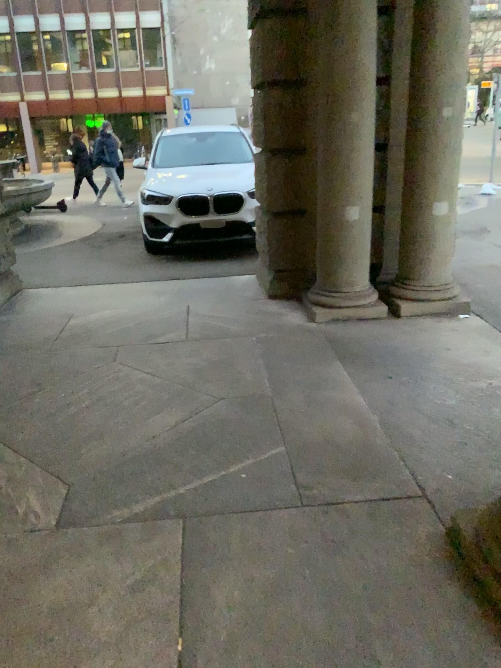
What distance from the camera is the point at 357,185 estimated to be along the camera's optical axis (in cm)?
411

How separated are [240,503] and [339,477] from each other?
46 cm

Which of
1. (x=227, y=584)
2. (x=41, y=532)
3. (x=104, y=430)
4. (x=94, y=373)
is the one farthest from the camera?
(x=94, y=373)

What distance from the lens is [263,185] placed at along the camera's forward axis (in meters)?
4.75

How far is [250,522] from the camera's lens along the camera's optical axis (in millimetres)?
2170

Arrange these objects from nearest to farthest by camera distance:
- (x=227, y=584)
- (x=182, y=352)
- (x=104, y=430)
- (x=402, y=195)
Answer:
(x=227, y=584) → (x=104, y=430) → (x=182, y=352) → (x=402, y=195)

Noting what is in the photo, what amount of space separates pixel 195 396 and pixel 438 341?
1770 millimetres

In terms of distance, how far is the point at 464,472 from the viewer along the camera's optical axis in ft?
7.89

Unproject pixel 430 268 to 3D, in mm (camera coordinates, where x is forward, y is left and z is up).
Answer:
(4402, -1434, 458)

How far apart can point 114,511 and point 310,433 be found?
40.2 inches

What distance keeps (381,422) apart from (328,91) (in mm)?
2497

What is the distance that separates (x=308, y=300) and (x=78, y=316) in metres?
1.91

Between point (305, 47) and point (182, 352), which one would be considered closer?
point (182, 352)

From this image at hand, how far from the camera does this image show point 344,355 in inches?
146

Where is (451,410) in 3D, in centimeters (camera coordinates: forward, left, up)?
(295, -107, -44)

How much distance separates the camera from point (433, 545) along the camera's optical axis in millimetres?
2012

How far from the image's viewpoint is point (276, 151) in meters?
4.63

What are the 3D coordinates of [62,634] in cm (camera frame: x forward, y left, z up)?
(171, 58, -95)

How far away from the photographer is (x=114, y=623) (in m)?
1.74

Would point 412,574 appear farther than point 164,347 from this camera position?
No

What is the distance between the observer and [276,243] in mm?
4898

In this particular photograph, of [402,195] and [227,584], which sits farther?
[402,195]

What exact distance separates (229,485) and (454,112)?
3.12 m
